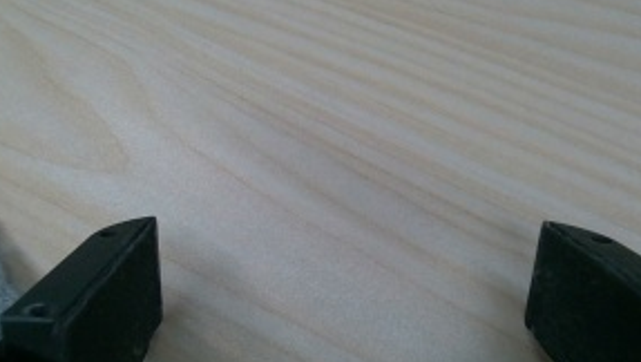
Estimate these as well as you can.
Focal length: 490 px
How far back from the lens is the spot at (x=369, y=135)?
12.9 cm

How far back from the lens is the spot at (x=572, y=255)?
7.9 cm

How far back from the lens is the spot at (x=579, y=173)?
12.5 cm

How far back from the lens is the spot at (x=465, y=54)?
14.6 cm

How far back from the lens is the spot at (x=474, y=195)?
12.1 cm

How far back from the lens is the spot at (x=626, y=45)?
15.0 cm

